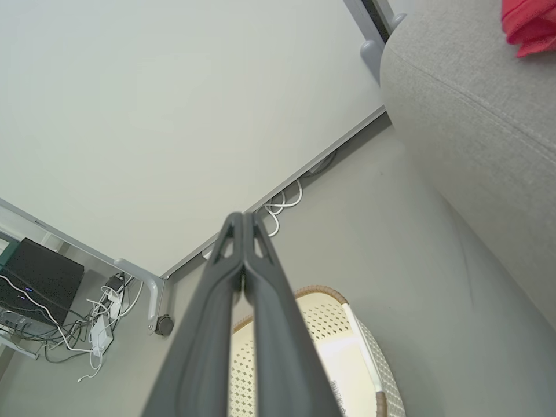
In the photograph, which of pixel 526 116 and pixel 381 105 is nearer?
pixel 526 116

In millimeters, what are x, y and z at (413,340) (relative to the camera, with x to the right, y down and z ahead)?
(223, 219, 488)

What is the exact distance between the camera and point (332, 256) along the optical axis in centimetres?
68.5

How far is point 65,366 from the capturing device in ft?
4.213

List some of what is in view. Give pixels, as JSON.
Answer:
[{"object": "black box", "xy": [33, 280]}]

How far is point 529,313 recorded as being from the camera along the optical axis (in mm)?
420

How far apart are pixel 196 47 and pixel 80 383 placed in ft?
4.555

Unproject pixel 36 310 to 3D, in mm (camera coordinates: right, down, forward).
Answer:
(-1404, 596, 1469)

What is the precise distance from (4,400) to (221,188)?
2.268 metres

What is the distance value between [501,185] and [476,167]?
0.032m

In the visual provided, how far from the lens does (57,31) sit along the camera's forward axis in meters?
0.505

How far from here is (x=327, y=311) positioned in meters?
0.501

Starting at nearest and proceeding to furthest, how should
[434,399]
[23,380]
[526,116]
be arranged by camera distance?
[526,116], [434,399], [23,380]

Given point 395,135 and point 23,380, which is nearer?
point 395,135

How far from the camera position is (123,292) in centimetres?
126.6

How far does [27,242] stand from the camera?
1731 mm

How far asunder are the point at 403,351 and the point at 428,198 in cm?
30.8

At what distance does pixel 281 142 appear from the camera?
758 mm
